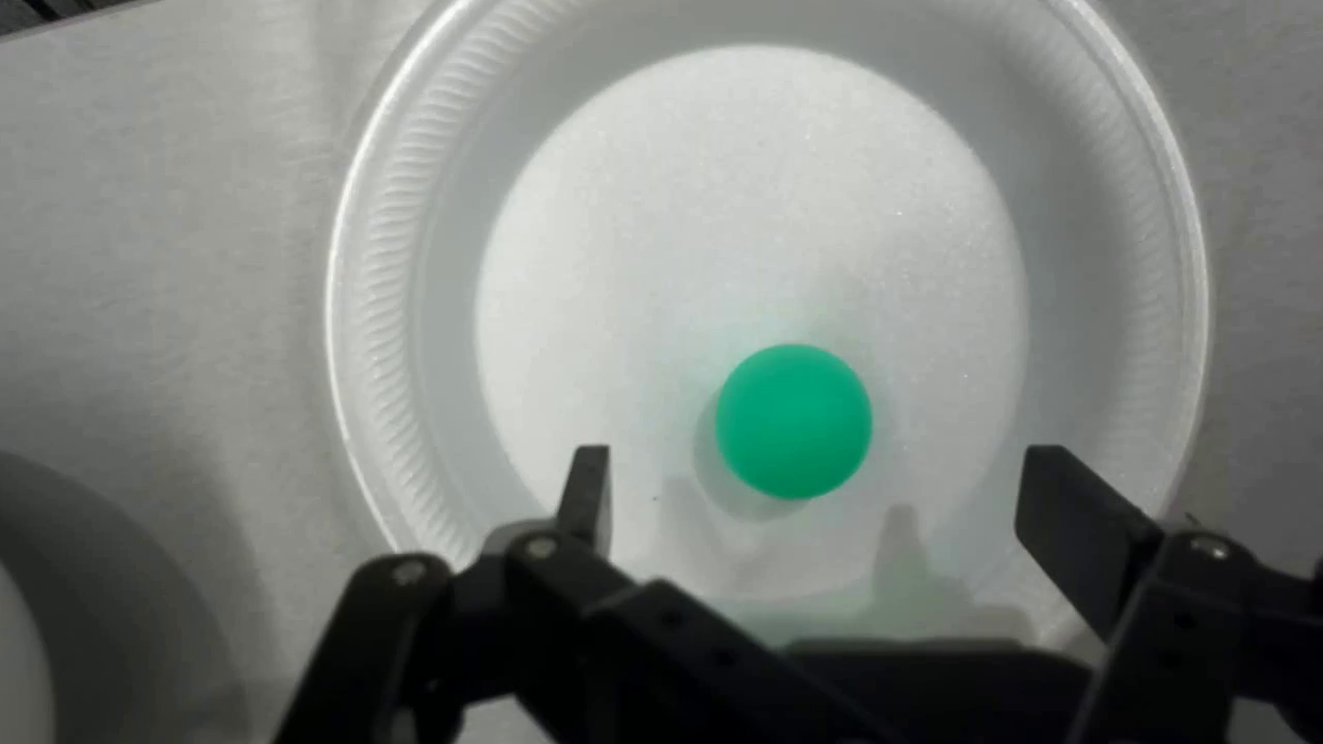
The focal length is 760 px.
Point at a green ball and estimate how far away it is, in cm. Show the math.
Location: (792, 404)
Edge pixels: (716, 422), (871, 422)
Size in the image = 871 − 716 = 155 px
Actual size ≈ 3.7 cm
Depth = focal length × actual size ÷ size in the image = 760 × 3.7 ÷ 155 = 18.1 cm
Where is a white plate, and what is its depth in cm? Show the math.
Location: (673, 184)
Edge pixels: (327, 321), (1208, 321)
Size in the image = 1208 − 327 = 881 px
Actual size ≈ 22.1 cm
Depth = focal length × actual size ÷ size in the image = 760 × 22.1 ÷ 881 = 19.1 cm
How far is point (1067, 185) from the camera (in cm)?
19.7
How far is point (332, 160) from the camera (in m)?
0.214
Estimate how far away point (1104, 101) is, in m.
0.186
